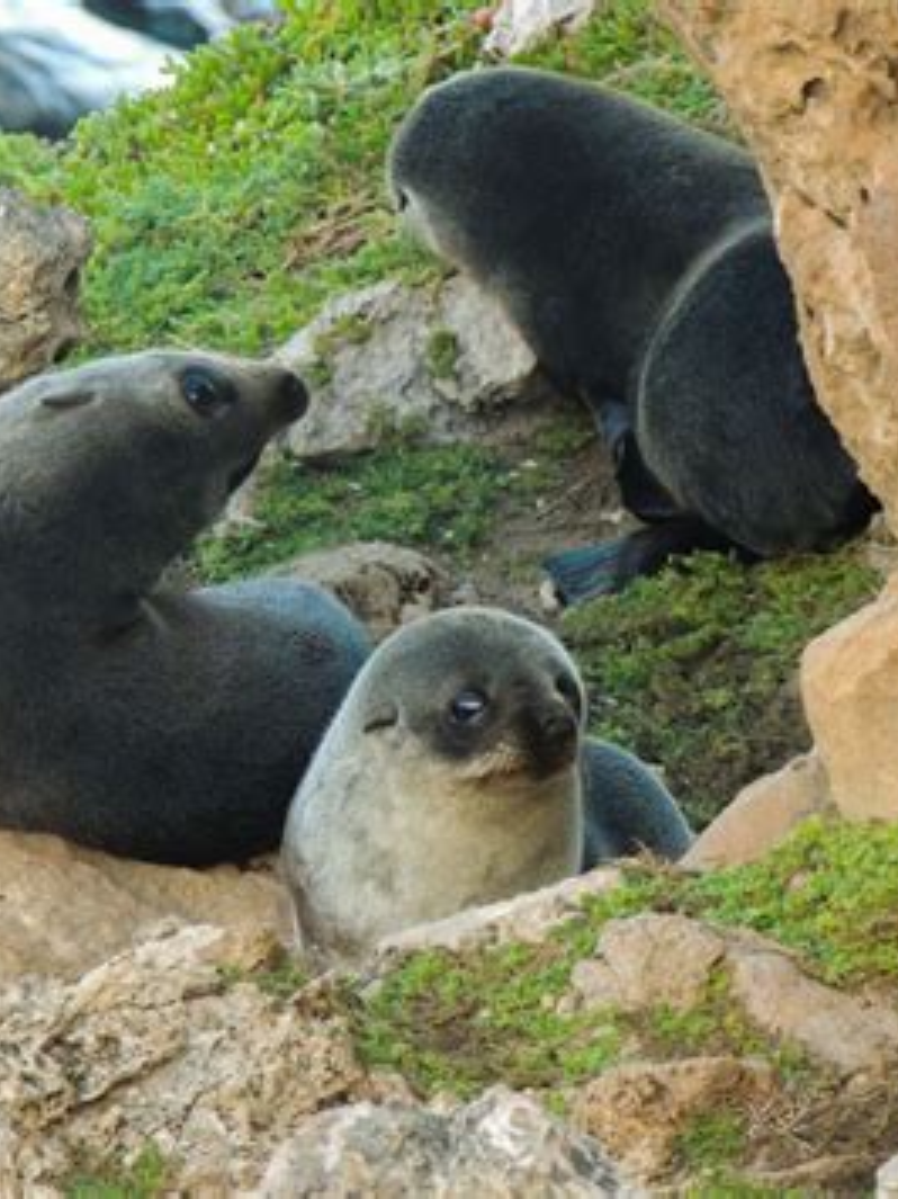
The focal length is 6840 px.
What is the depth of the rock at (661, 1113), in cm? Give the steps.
Opposite edges: (623, 1166), (758, 1060)
Physical span ≈ 26.9 cm
Span in pixels = √((758 - 623)² + (1166 - 1060)²) = 172 px
Depth = focal length · physical span / span in pixels = 6840 · 26.9 / 172 = 1069.7 cm
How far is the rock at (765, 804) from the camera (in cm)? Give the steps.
Opposite edges: (683, 869), (825, 773)
Physical span ≈ 36.1 cm
Span in pixels = √((825 - 683)² + (869 - 773)²) = 171 px
Depth = focal length · physical span / span in pixels = 6840 · 36.1 / 171 = 1444.0 cm
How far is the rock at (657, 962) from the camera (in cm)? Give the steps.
Opposite edges: (579, 961), (721, 960)
Physical span ≈ 24.7 cm
Span in pixels = √((721 - 579)² + (961 - 960)²) = 142 px
Depth = focal length · physical span / span in pixels = 6840 · 24.7 / 142 = 1189.8 cm
